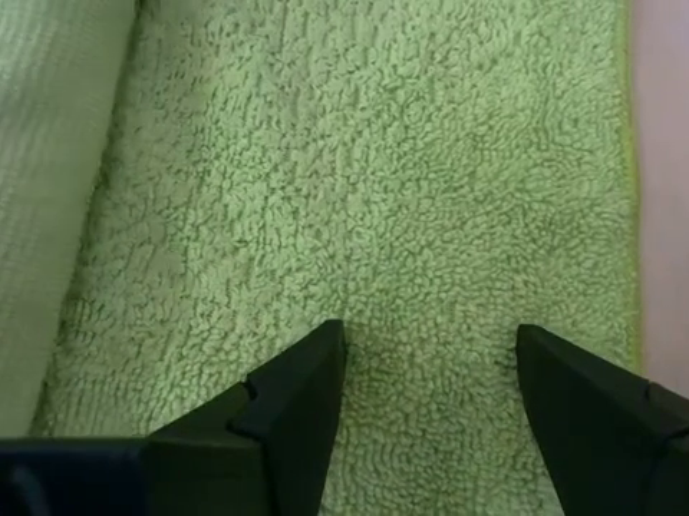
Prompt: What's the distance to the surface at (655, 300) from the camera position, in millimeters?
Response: Around 108 millimeters.

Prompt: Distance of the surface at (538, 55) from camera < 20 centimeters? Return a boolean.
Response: True

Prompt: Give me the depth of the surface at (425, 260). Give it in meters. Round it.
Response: Somewhere near 0.11 meters.

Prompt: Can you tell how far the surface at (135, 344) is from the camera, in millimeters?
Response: Its depth is about 112 millimeters.

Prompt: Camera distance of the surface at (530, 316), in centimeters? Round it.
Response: I'd say 11 centimeters.

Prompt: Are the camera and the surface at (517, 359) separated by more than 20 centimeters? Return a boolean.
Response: False

